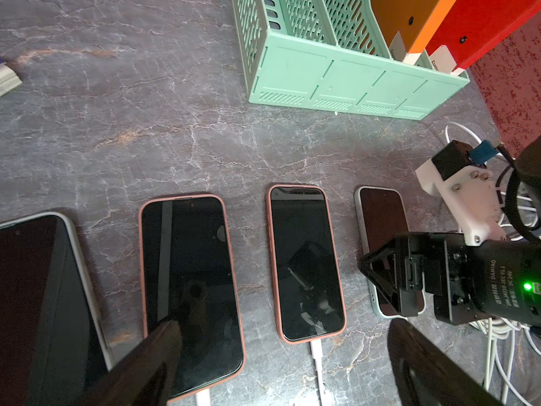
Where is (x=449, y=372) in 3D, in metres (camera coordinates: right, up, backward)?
(0.052, -0.045, -0.062)

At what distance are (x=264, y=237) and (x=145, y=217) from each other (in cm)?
11.3

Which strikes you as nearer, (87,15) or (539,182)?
(539,182)

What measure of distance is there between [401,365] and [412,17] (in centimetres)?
34.5

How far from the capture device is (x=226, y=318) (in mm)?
201

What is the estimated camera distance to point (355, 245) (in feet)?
0.909

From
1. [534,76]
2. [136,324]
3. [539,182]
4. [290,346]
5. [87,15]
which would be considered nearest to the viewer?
[539,182]

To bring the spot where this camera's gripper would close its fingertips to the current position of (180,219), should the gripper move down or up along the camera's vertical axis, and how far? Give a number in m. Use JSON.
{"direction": "up", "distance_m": 0.036}

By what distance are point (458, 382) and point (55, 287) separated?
238 millimetres

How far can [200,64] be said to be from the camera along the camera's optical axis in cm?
29.2

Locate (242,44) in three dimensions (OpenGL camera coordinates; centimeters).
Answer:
(-3.6, 20.0, -30.7)

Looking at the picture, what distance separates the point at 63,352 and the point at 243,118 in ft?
0.833

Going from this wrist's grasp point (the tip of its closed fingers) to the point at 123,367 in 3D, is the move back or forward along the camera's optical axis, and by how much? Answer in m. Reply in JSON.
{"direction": "back", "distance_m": 0.023}

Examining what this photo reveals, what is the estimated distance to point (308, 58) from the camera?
0.811ft

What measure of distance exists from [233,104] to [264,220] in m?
0.145

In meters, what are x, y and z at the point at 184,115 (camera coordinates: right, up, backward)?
(-0.097, 0.092, -0.263)

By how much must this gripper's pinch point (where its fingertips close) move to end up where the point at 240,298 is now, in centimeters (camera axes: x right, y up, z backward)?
(-3.3, -3.5, -12.3)

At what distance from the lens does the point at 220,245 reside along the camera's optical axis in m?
0.219

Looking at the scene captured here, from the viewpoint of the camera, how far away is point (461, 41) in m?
0.292

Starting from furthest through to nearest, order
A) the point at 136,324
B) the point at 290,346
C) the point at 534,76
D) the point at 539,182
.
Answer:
the point at 534,76 > the point at 290,346 > the point at 136,324 > the point at 539,182

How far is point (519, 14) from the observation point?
0.244 meters

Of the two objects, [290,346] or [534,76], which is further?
[534,76]

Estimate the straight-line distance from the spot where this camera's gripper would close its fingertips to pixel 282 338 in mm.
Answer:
135

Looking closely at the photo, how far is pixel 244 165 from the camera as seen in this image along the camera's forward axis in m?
0.266

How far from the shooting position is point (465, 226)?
0.610 ft

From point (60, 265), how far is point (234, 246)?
0.132m

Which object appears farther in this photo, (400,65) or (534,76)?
(534,76)
